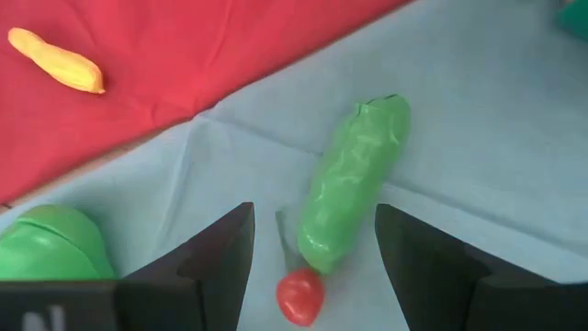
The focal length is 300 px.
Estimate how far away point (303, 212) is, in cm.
14.0
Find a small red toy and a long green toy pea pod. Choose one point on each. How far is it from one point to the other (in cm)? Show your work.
Small red toy: pixel (300, 296), depth: about 13.9 cm
Long green toy pea pod: pixel (354, 184), depth: about 13.1 cm
Offset in the image plane: about 5.8 cm
Depth offset = 13.9 - 13.1 = 0.8 cm
Total distance = sqrt(offset in the image plane^2 + depth offset^2) = sqrt(5.8^2 + 0.8^2) = 5.9 cm
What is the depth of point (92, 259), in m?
0.153
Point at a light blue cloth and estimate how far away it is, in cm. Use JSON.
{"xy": [478, 138], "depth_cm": 14.6}
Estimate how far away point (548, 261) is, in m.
0.139
